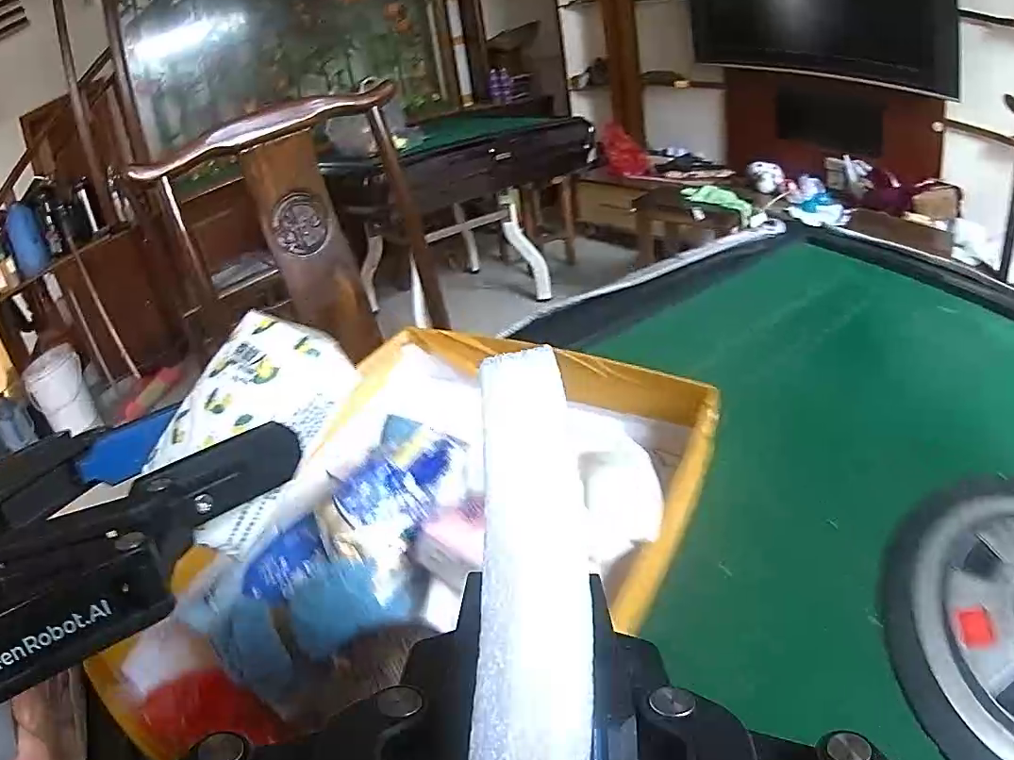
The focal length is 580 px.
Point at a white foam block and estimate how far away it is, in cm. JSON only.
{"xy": [533, 701], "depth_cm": 7.7}
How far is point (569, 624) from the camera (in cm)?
8.6
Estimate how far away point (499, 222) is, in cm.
215.7
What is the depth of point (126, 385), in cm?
224.3
